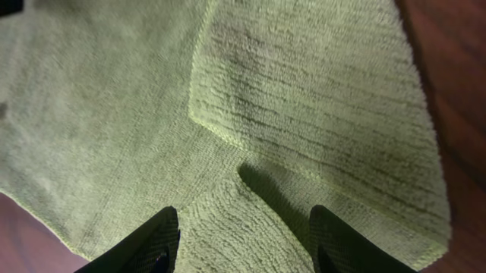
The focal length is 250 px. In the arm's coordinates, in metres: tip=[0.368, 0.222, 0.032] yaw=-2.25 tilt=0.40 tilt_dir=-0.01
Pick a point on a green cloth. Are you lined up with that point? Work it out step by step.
Green cloth: at (287, 72)
Where the gripper would land: (256, 197)
Offset right in the picture ~ 0.014 m
Offset up in the picture ~ 0.063 m
Picture right, in the arm's axes = (cos(yaw), sin(yaw)) = (cos(-2.25), sin(-2.25)) = (-0.628, -0.778)
Picture up, in the arm's axes = (-sin(yaw), cos(yaw)) = (0.778, -0.628)
Move = offset right * picture right + offset up * picture up = 0.014 * (-0.628, -0.778) + 0.063 * (0.778, -0.628) = (0.040, -0.050) m
Target = tip + move = (0.368, 0.222) + (0.040, -0.050) = (0.408, 0.172) m
Distance to move = sqrt(0.040**2 + (-0.050)**2) = 0.064 m
Lined up (within 0.02 m)? 0.064 >= 0.02, so no
